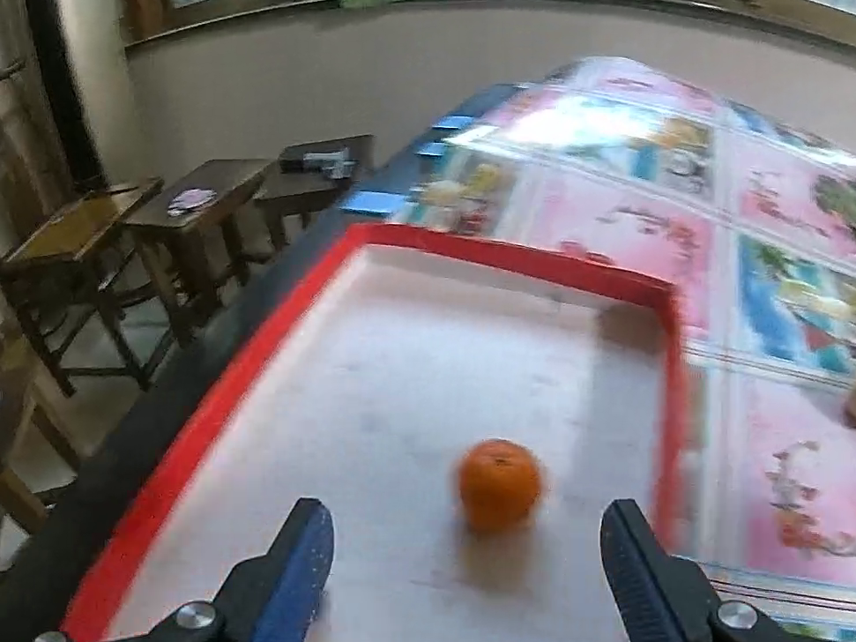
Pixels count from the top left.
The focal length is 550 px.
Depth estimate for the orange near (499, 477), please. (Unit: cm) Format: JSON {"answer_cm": 20.3}
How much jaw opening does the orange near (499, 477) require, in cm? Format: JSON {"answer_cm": 3.2}
